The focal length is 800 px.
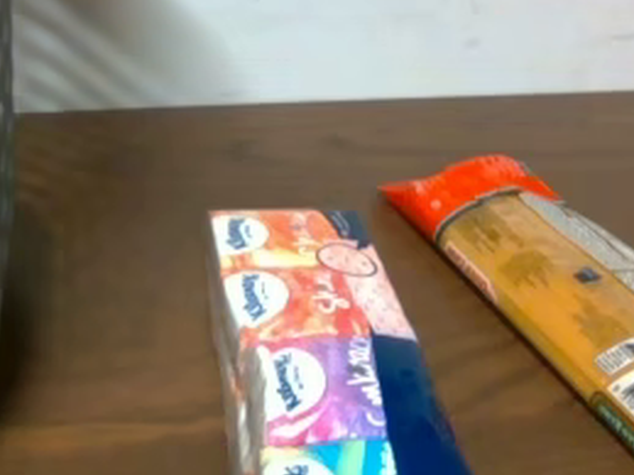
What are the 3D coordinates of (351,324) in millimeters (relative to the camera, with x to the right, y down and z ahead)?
(12, 33, 307)

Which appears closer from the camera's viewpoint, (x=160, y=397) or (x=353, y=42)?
(x=160, y=397)

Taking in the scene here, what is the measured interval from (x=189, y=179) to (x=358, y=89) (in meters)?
0.19

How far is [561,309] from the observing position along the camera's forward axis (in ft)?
1.28

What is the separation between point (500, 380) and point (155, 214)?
0.739 feet

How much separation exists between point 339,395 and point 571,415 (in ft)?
0.47

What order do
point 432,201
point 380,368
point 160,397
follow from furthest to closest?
point 432,201 > point 160,397 > point 380,368

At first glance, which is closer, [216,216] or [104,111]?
[216,216]

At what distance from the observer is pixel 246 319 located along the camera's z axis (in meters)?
0.31

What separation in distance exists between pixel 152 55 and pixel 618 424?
0.41 metres

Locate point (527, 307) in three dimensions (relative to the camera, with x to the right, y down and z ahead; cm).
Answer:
(10.0, 3.4, 40.0)

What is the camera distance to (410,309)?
1.388ft

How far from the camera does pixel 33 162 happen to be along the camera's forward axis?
52.7 centimetres

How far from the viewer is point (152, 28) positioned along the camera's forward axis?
1.925 feet

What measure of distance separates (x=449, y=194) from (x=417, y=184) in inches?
1.04

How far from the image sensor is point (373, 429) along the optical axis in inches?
10.25

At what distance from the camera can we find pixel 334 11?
0.61 metres

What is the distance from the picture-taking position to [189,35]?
59.7 cm

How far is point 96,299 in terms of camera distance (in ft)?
1.33

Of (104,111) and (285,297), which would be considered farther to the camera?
(104,111)

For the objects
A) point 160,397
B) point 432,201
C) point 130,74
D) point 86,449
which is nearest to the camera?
point 86,449

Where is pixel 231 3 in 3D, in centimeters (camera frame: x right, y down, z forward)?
(-6.5, -17.4, 59.2)

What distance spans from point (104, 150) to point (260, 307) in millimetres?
282
